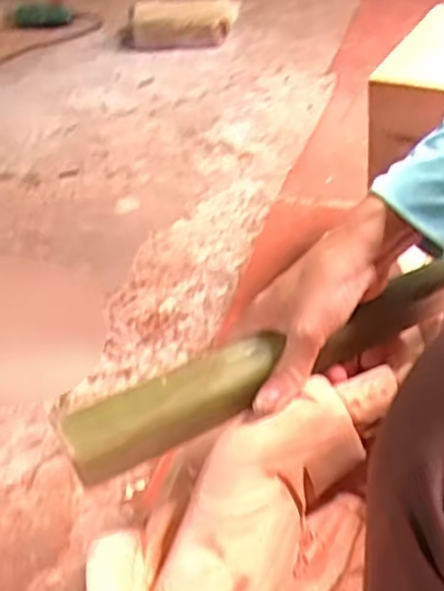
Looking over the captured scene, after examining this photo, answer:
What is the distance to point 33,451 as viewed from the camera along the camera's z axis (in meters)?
0.812

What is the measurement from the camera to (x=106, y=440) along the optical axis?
0.396 m

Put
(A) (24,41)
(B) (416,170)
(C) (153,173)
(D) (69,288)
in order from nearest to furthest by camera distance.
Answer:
(B) (416,170), (D) (69,288), (C) (153,173), (A) (24,41)

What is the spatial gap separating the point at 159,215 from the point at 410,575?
1.004 meters

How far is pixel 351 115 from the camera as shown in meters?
1.444

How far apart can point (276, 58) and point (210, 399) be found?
156.8cm

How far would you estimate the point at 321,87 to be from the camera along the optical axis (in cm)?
167.1

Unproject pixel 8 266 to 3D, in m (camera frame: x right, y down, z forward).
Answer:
(-0.317, -0.041, 1.104)

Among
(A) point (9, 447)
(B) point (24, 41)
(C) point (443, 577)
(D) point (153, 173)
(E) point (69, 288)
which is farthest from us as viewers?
(B) point (24, 41)

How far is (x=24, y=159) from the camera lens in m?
1.425

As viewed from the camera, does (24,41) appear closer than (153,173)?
No

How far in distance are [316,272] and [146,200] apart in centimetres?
84.2

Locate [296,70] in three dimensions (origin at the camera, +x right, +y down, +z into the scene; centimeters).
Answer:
(18.7, -55.0, 176.0)

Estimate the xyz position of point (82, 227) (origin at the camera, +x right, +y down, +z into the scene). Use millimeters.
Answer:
(-218, -104, 1156)

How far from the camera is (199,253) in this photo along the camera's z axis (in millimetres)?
1105

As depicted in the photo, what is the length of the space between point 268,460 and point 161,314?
0.609 meters

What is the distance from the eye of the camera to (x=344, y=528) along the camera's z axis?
1.404ft

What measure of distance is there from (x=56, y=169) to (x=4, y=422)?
0.667 meters

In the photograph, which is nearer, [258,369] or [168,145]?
[258,369]

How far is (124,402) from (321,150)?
3.291ft

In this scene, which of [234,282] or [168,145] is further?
[168,145]

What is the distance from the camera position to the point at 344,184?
3.931ft

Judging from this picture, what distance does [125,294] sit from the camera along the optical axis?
1.031 meters
